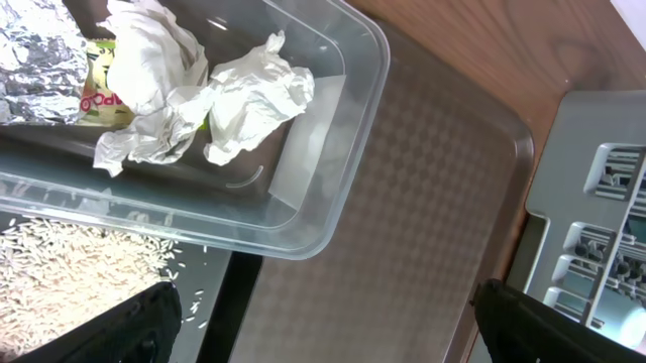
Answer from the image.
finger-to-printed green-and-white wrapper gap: 184 mm
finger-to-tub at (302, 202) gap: 111 mm
